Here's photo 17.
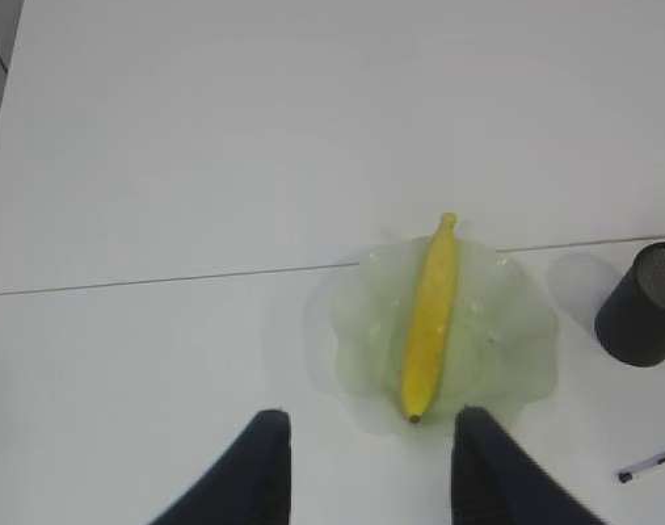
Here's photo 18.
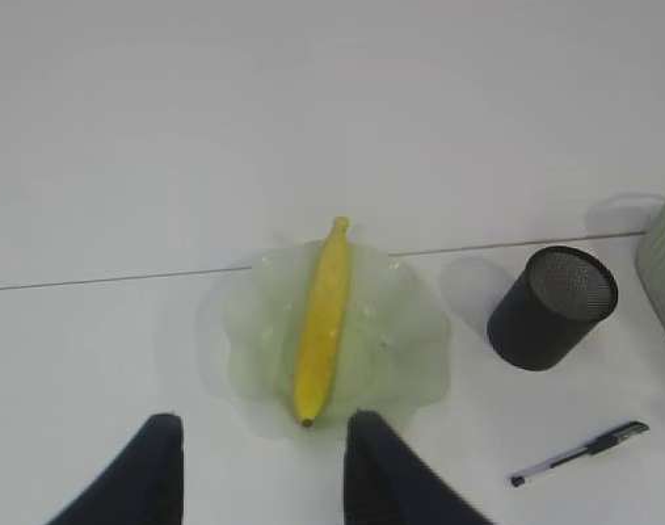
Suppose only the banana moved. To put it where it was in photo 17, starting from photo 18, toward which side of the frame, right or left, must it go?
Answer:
Right.
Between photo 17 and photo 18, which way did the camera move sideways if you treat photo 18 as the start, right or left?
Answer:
Left.
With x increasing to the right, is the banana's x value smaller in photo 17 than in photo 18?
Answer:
No.
